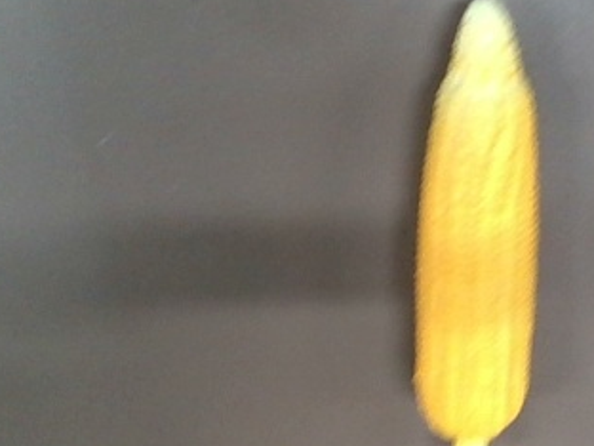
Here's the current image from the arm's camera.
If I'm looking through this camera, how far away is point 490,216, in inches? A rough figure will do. About 11 inches
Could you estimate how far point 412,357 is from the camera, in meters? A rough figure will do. About 0.34 meters
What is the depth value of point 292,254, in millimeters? About 336 millimeters
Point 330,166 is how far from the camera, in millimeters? About 320 millimeters
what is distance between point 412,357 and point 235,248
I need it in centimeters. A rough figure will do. About 10 centimeters
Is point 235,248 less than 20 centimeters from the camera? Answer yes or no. No
